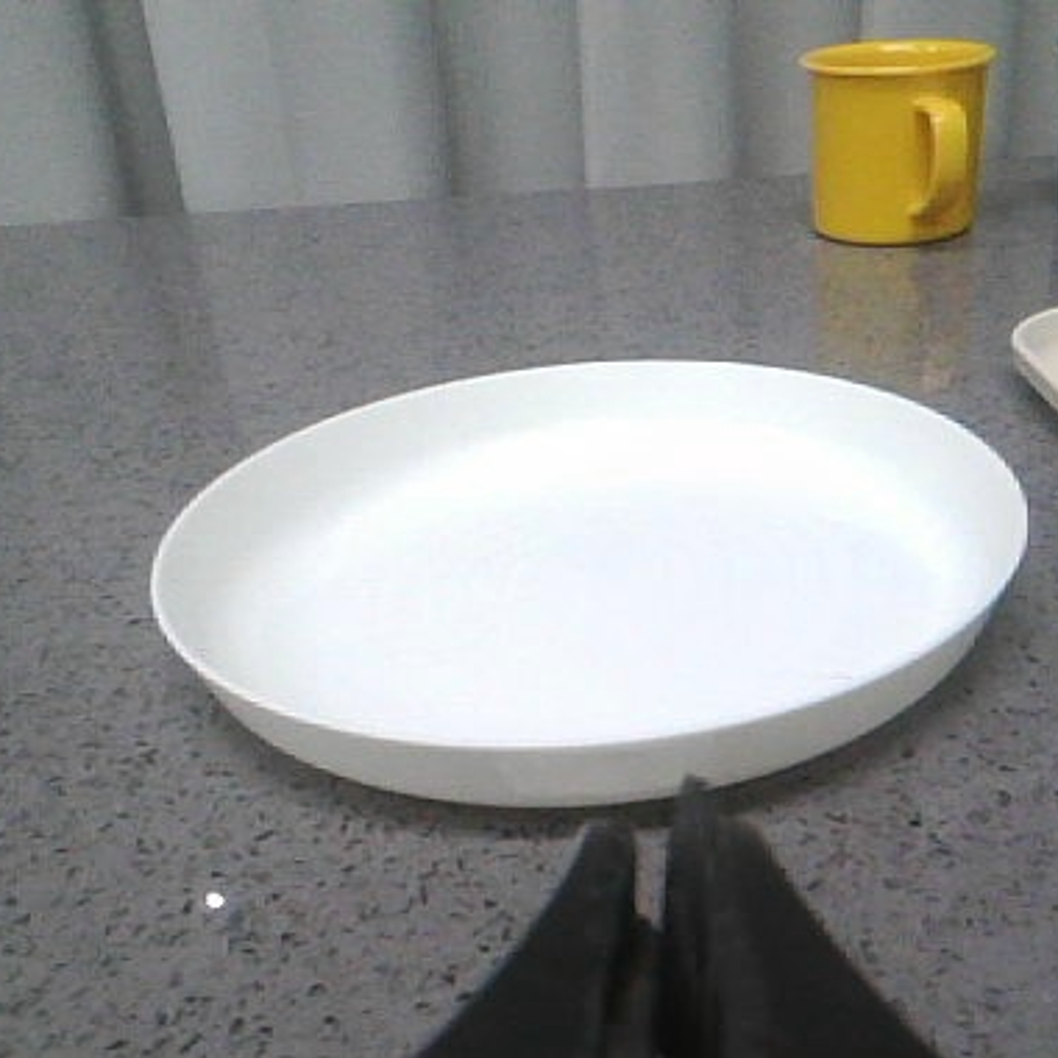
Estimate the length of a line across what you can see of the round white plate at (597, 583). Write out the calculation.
Actual span ≈ 16.8 cm
Opposite edges: (161, 631), (1022, 536)
Span in pixels = √((1022 - 161)² + (631 - 536)²) = 866 px
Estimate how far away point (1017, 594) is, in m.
0.293
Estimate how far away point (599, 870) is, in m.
0.110
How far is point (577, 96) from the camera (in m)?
0.675
